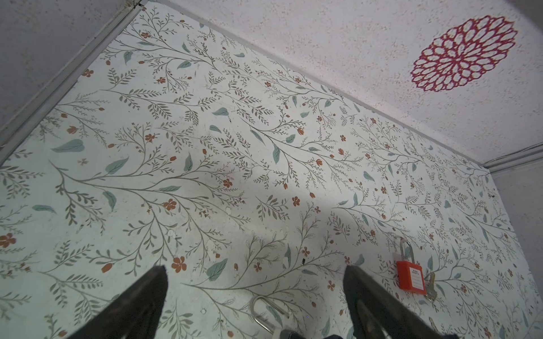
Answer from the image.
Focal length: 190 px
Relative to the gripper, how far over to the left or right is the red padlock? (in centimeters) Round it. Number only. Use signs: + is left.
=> -29
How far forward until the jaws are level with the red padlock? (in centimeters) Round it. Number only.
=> 16
